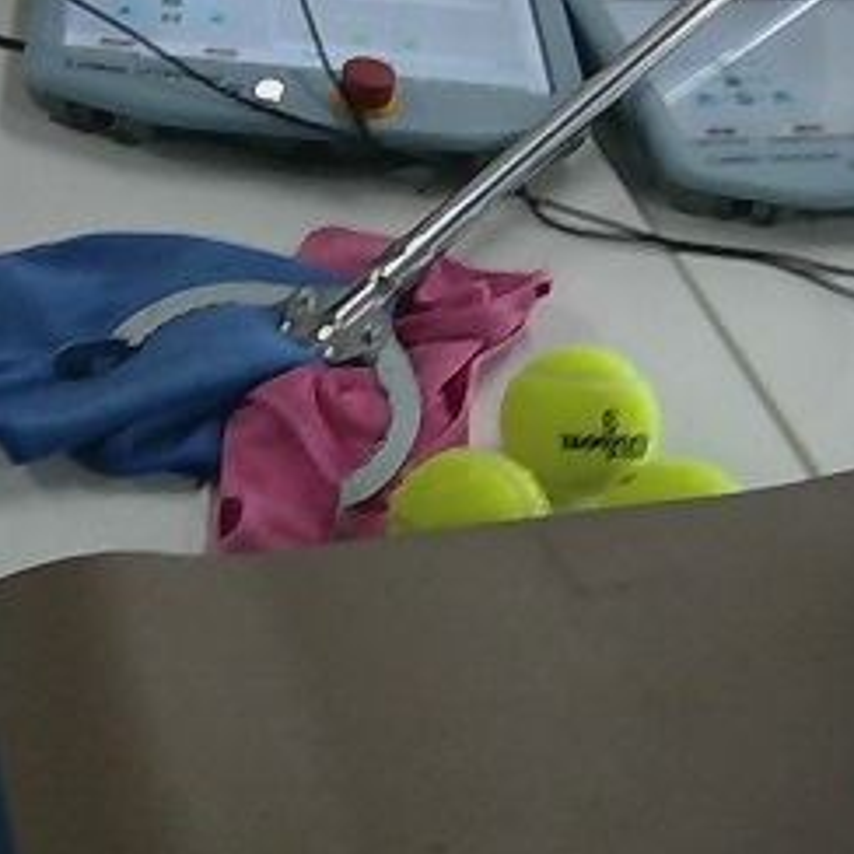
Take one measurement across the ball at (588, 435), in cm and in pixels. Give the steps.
Physical size: about 6.2 cm
Opposite edges: (542, 359), (614, 479)
Size in the image = sqrt((614 - 542)^2 + (479 - 359)^2) = 140 px
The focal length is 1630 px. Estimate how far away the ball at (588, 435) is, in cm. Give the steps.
Distance = focal length * physical size / size in the image = 1630 * 6.2 / 140 = 72.2 cm
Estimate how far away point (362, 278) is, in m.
0.754
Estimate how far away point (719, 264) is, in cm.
85.6
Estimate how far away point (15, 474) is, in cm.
67.4
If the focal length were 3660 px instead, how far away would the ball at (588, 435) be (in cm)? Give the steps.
Distance = focal length * physical size / size in the image = 3660 * 6.2 / 140 = 162.1 cm
